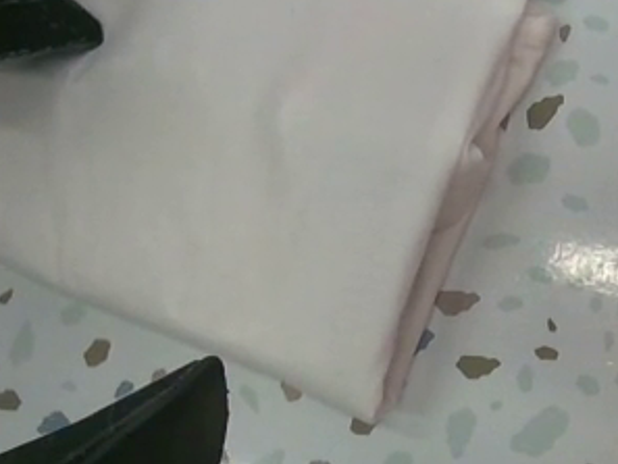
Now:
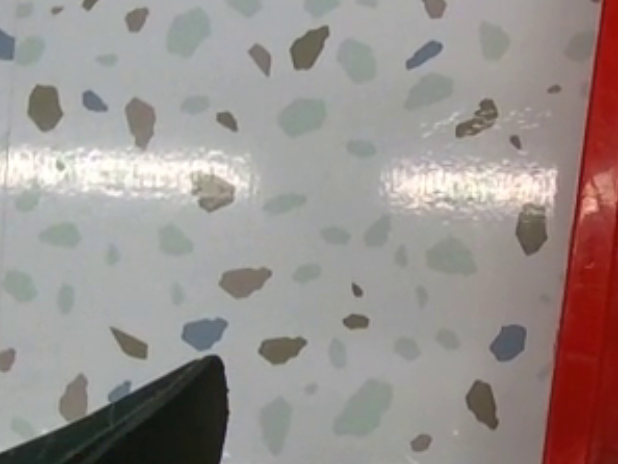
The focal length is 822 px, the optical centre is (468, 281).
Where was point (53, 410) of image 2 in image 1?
[276, 385]
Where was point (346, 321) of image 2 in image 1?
[538, 351]
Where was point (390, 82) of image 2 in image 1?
[609, 149]
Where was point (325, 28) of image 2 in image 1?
[560, 96]
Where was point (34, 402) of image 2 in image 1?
[262, 375]
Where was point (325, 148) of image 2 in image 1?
[544, 199]
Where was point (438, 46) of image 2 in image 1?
out of view
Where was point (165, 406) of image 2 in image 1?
on the gripper
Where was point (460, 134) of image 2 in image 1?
out of view
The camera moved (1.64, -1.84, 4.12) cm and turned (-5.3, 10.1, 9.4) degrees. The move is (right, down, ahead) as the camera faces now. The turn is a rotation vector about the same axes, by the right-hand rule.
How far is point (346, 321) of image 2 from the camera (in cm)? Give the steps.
In image 1: (538, 351)
Lens distortion: small
Corrected for the turn = (538, 351) rotated by (5.3, -10.1, -9.4) degrees = (398, 274)
Parallax in x = 398 - 346 = 52 px
Pixels from centre = 398 - 468 = -70 px
Depth = (focal length * move right - pixels from centre * move ahead) / parallax = (822 * 1.64 - (-70) * 4.12) / 52 = (1348.08 - (-288.4)) / 52 = 1636.48 / 52 = 31.5 cm
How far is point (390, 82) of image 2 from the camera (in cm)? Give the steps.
In image 1: (609, 149)
Lens distortion: small
Corrected for the turn = (609, 149) rotated by (5.3, -10.1, -9.4) degrees = (435, 62)
Parallax in x = 435 - 390 = 45 px
Pixels from centre = 435 - 468 = -33 px
Depth = (focal length * move right - pixels from centre * move ahead) / parallax = (822 * 1.64 - (-33) * 4.12) / 45 = (1348.08 - (-135.96)) / 45 = 1484.04 / 45 = 33.0 cm
